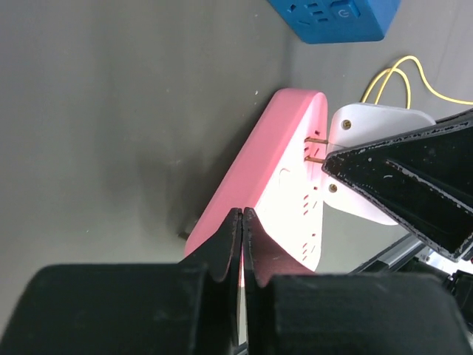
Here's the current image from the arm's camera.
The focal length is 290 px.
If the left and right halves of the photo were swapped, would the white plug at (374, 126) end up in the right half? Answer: no
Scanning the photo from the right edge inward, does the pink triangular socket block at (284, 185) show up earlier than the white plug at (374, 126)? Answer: no
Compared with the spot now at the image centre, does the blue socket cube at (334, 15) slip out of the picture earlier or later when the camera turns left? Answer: earlier
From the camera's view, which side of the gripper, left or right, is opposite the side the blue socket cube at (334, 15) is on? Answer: left
